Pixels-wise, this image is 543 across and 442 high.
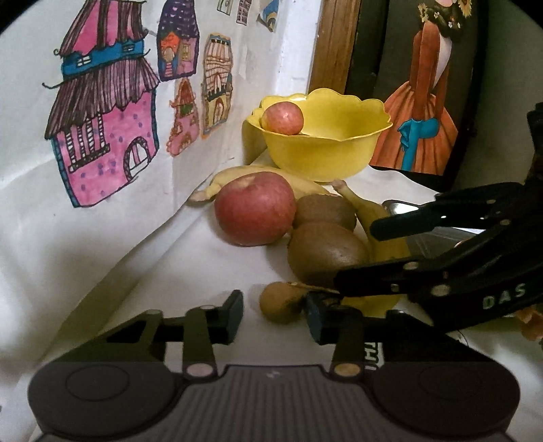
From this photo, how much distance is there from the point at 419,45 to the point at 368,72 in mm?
277

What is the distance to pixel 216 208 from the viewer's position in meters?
0.203

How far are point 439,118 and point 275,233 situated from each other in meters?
1.015

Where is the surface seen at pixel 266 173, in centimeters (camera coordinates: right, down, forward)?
(-0.7, -5.4, 21.5)

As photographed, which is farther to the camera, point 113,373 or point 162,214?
point 162,214

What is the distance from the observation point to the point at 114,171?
11.5cm

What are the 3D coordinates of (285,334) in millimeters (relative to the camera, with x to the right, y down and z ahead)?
(7, 64, 155)

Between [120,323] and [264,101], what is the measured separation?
1.298 feet

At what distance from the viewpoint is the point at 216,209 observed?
20.3 cm

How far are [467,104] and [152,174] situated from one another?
131.6 cm

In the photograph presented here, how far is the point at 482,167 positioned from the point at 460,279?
57.61 inches

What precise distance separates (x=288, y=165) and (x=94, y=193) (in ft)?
0.916

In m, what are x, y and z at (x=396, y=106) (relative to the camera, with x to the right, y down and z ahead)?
(0.422, -0.445, 0.707)

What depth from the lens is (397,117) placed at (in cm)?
73.3

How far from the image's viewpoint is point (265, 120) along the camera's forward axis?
338mm

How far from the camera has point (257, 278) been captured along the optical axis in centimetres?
19.2

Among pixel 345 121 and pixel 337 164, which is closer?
pixel 337 164

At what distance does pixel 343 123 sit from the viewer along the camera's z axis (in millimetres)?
412

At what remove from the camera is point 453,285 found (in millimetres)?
80

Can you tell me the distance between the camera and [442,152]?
0.908m

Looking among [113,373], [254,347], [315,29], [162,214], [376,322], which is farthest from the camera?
[315,29]

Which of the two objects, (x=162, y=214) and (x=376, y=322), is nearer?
(x=376, y=322)

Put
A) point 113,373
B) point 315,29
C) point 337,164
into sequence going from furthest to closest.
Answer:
point 315,29 → point 337,164 → point 113,373
